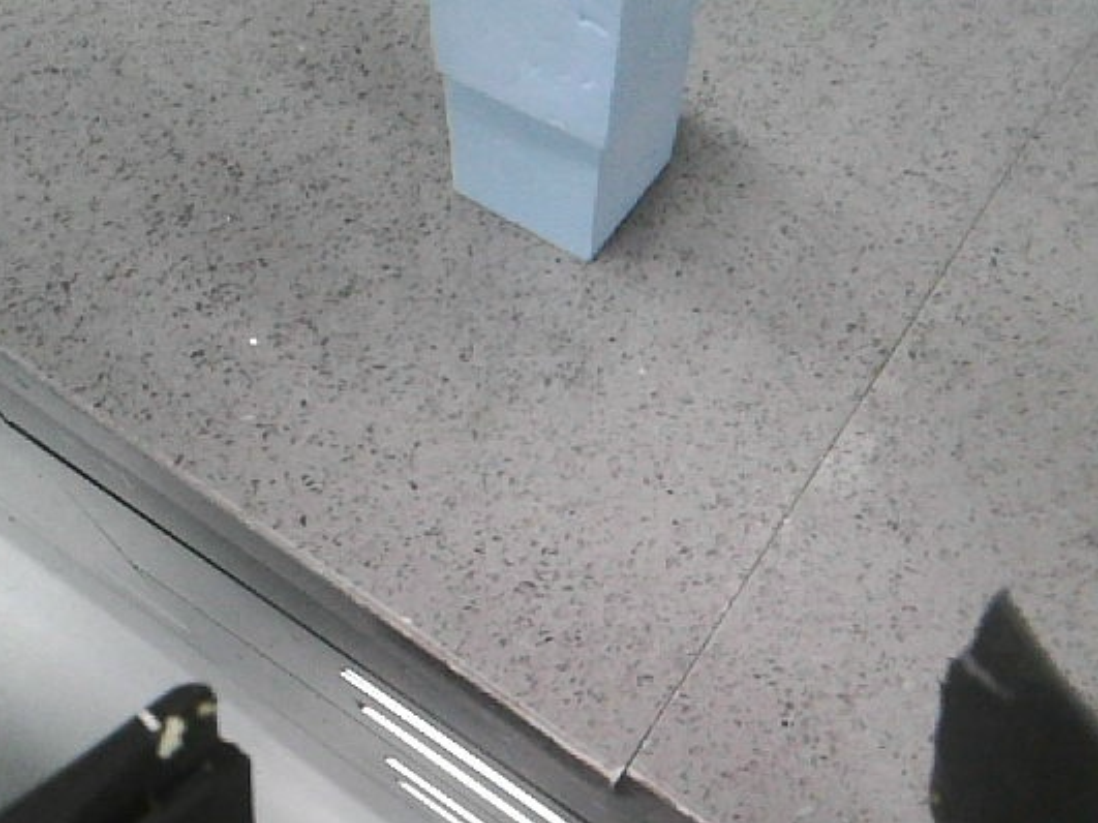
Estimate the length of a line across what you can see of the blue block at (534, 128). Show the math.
Actual size ≈ 7.8 cm
Edge pixels: (451, 128), (675, 128)
Size in pixels = 675 − 451 = 224 px
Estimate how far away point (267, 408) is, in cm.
32.8
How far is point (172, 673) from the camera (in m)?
1.135
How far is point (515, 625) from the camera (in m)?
0.301
